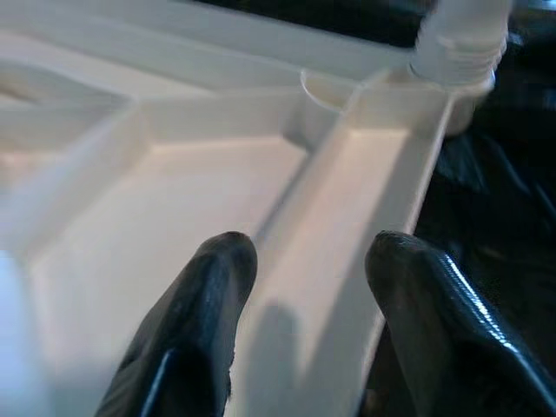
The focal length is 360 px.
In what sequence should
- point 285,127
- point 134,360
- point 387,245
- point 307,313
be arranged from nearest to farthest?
point 134,360 → point 387,245 → point 307,313 → point 285,127

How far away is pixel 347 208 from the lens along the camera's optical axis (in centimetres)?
17.7

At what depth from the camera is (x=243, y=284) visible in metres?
0.090

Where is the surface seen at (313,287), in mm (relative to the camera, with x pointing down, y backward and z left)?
(34, -148, -13)

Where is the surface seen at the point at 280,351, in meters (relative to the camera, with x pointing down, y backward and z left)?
(0.054, -0.132, 0.001)

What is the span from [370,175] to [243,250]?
4.66 inches

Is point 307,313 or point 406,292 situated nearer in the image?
point 406,292

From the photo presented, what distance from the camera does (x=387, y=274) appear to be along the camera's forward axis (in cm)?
8.9

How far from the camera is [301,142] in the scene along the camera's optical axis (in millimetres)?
207

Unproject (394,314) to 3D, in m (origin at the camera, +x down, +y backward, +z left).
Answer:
(0.026, -0.085, -0.027)

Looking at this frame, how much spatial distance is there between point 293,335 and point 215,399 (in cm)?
7.5

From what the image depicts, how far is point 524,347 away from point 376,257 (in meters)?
0.042

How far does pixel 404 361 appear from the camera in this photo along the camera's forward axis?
81mm

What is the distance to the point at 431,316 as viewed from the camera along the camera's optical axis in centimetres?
6.6

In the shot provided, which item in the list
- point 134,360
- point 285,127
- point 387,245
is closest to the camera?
point 134,360

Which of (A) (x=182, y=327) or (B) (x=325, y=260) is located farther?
(B) (x=325, y=260)

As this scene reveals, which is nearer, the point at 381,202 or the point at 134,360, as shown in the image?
the point at 134,360

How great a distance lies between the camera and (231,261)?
81 mm

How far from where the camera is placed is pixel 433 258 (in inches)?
2.89

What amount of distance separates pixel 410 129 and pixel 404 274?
16.7 cm

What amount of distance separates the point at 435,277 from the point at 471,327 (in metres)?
0.012

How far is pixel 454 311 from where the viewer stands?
6.2cm
